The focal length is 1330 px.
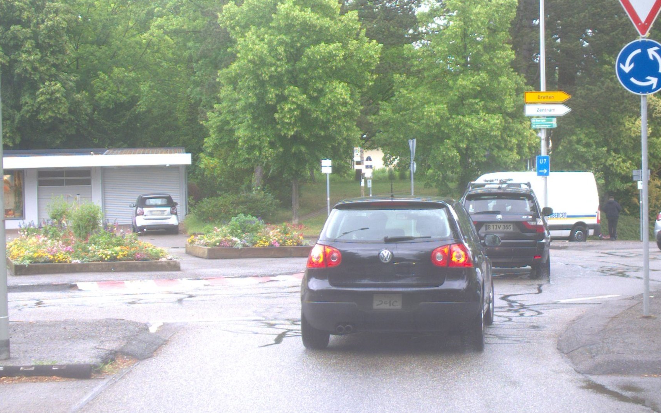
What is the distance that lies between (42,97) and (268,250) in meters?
42.9

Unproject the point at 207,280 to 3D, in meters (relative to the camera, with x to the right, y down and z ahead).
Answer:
(-2.15, 1.28, 23.13)

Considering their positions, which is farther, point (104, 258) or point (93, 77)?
point (93, 77)

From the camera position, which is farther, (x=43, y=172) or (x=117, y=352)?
(x=43, y=172)

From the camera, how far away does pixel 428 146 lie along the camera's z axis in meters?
52.6

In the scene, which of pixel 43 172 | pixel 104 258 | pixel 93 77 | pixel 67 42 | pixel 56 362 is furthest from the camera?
pixel 93 77

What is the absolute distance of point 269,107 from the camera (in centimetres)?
4818

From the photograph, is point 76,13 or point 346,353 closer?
point 346,353

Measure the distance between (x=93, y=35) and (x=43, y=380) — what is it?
70.4 metres

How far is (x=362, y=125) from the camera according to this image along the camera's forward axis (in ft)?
166

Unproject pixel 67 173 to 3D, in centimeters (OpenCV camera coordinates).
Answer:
(-1137, -141, 5750)

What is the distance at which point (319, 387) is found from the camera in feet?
34.2

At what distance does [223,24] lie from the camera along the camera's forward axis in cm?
6106

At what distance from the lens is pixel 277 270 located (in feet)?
79.9

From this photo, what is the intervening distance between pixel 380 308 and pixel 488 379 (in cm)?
136

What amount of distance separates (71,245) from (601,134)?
3516 centimetres

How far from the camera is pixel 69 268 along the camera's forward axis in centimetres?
2424

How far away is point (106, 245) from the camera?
2534cm

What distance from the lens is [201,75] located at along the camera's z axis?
74.4 m

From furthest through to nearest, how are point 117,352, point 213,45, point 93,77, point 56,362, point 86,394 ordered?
point 93,77, point 213,45, point 117,352, point 56,362, point 86,394

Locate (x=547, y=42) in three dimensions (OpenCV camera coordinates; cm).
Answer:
(1105, -830, 6765)

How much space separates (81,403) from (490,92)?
1745 inches

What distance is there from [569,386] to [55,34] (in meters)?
63.4
